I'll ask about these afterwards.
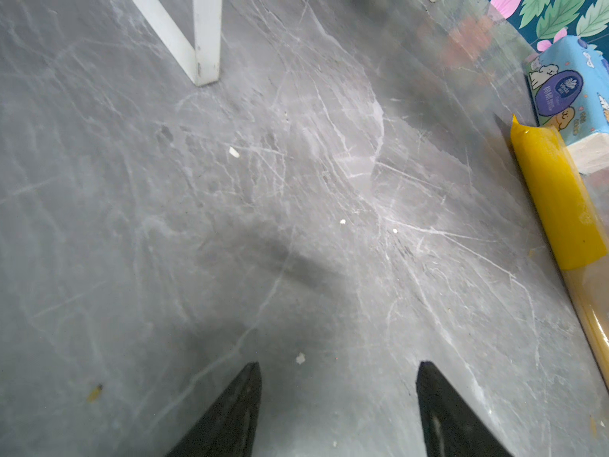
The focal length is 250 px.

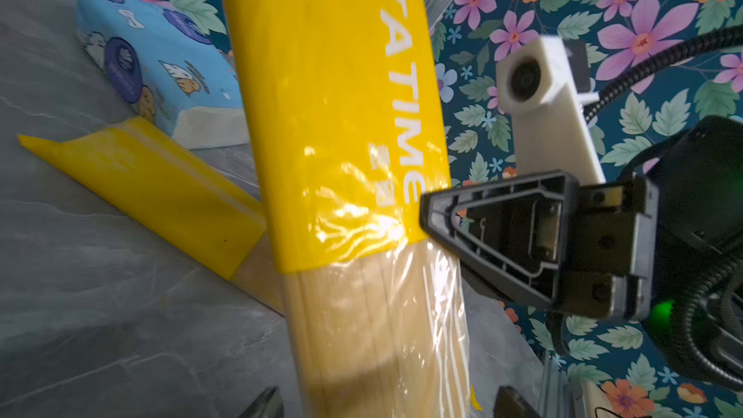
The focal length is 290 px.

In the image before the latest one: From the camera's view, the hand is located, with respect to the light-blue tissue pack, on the left.
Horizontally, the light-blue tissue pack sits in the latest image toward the left.
